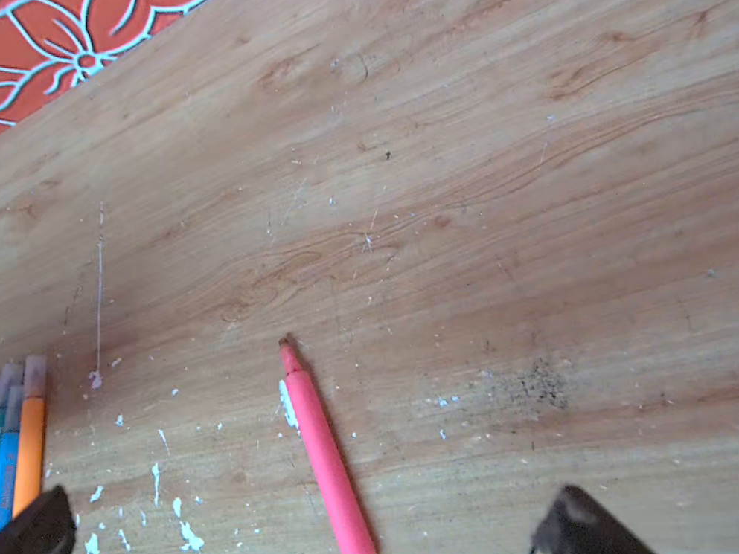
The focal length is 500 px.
If the picture were rotated 90 degrees to the left, would the orange pen located at (36, 364) sit below or above the pink-red pen located at (344, 510)?

below

Suppose the orange pen located at (36, 364) gets packed so it sits right over the pink-red pen located at (344, 510). In the photo, does the orange pen located at (36, 364) move left or right?

right

If a flash went off at the camera, which object would its light reach first, the pink-red pen located at (344, 510) or the orange pen located at (36, 364)?

the pink-red pen

Would the orange pen located at (36, 364) take up more of the picture if it were relocated to the pink-red pen located at (344, 510)'s position?

yes

